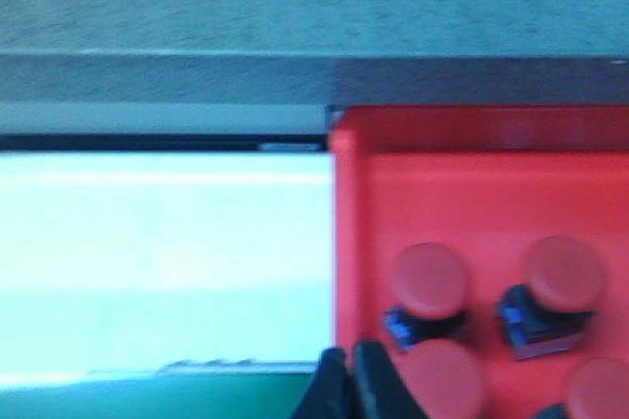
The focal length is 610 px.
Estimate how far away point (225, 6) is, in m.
0.350
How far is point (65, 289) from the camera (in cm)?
36.3
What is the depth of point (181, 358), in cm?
34.0
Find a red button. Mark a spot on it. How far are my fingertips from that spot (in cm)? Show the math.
Where the fingertips would meet: at (364, 394), depth ≈ 11.7 cm
Red button: at (429, 274), depth ≈ 27.8 cm
Forward = object depth - fingertip depth = 27.8 - 11.7 = 16.1 cm
Right of the fingertips ≈ 3.4 cm
Down from the fingertips ≈ -1.0 cm
Distance = √(forward² + right² + down²) = √(16.1² + 3.4² + (-1.0)²) = 16.5 cm
